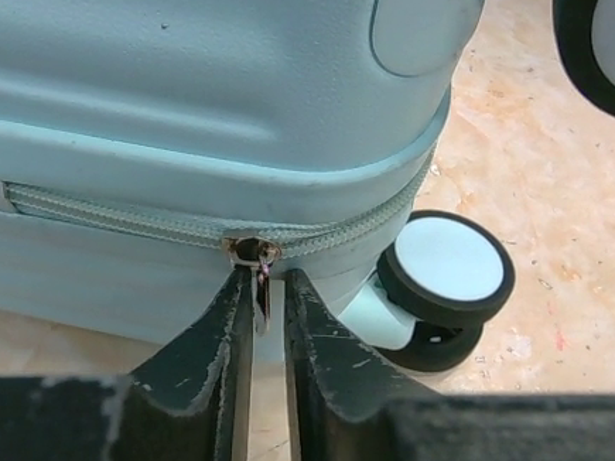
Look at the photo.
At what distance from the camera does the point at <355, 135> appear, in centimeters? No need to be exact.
11 cm.
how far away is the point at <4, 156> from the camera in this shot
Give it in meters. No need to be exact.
0.12 m.
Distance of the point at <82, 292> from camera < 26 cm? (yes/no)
Yes.
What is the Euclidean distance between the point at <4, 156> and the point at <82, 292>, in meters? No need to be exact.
0.08 m.
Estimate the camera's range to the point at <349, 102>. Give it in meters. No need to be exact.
0.11 m.
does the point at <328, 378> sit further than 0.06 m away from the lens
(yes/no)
Yes.
